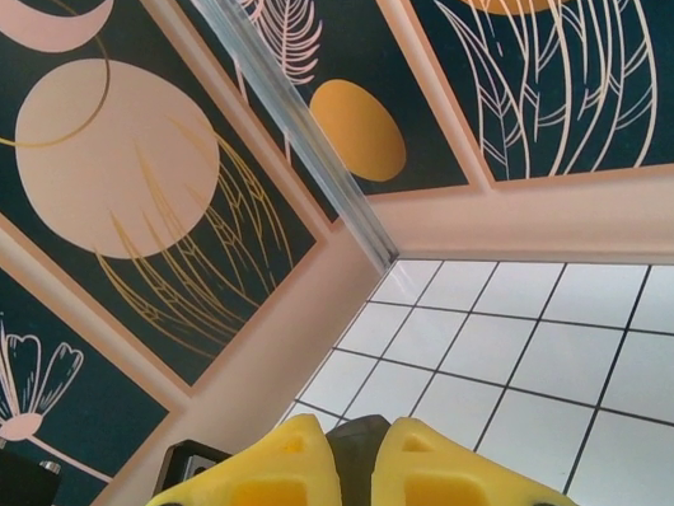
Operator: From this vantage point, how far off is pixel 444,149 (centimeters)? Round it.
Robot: The depth is 69 cm.
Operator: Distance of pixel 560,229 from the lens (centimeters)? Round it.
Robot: About 67 cm.
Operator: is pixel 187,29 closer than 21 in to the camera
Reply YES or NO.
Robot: NO.
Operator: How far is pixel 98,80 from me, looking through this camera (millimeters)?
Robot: About 636 mm.
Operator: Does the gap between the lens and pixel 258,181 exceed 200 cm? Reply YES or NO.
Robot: NO.
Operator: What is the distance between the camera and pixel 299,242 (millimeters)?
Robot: Maybe 832 mm.
